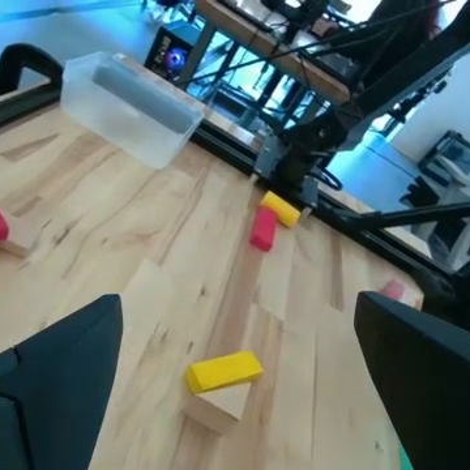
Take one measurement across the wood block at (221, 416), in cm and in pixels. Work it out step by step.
Physical span ≈ 3.3 cm
Edge pixels: (216, 391), (225, 431)
Apparent span = √((225 − 216)² + (431 − 391)²) = 41 px
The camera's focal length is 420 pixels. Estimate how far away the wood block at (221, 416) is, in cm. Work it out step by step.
Depth = focal length × physical span ÷ apparent span = 420 × 3.3 ÷ 41 = 33.8 cm
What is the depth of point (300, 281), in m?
0.573
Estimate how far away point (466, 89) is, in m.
4.784
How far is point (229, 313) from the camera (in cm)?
45.8
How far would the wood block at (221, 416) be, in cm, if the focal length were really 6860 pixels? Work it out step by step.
Depth = focal length × physical span ÷ apparent span = 6860 × 3.3 ÷ 41 = 552.1 cm
